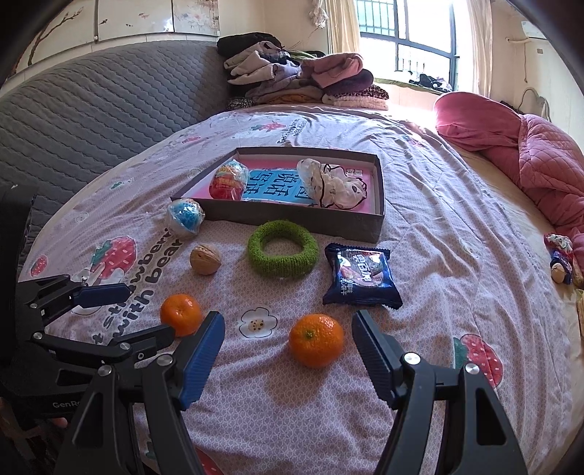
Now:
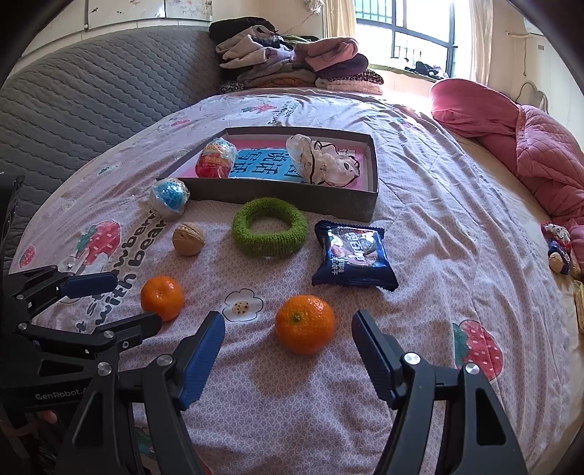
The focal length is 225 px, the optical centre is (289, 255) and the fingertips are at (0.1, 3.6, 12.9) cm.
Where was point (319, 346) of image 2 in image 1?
[329, 360]
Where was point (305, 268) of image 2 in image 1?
[316, 288]
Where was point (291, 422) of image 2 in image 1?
[302, 429]
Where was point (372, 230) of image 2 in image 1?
[378, 252]
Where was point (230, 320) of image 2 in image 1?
[246, 336]
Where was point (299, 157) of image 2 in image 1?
[309, 180]
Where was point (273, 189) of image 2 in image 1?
[284, 211]
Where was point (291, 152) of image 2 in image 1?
[301, 174]
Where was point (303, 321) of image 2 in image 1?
[315, 338]
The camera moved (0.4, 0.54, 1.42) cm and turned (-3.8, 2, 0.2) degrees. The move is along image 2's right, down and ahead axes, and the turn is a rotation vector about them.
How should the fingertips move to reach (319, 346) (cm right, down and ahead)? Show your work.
In image 1: (329, 360)
Lens distortion: small
Without the rotation = (329, 360) rotated by (3.8, -2, -0.2) degrees = (320, 342)
Disparity in y = 342 - 346 = -4 px, too small to triangulate
Depth: about 13.3 cm
Right of the camera: about 1.9 cm
Down from the camera: about 5.7 cm
From the fingertips = (right, down, depth) - fingertips = (1.9, 5.7, 13.3) - (0.1, 3.6, 12.9) = (1.8, 2.1, 0.4) cm
Between the fingers? no
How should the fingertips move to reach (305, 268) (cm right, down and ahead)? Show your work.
In image 1: (316, 288)
Lens distortion: small
Without the rotation = (316, 288) rotated by (3.8, -2, -0.2) degrees = (308, 273)
Disparity in y = 273 - 268 = 5 px, too small to triangulate
Depth: about 19.2 cm
Right of the camera = (x - centre x) * depth / focal length = (305 - 289) * 19.2 / 225 = 1.4 cm
Down from the camera = (y - centre y) * depth / focal length = (268 - 255) * 19.2 / 225 = 1.1 cm
From the fingertips = (right, down, depth) - fingertips = (1.4, 1.1, 19.2) - (0.1, 3.6, 12.9) = (1.3, -2.5, 6.3) cm
Between the fingers? no
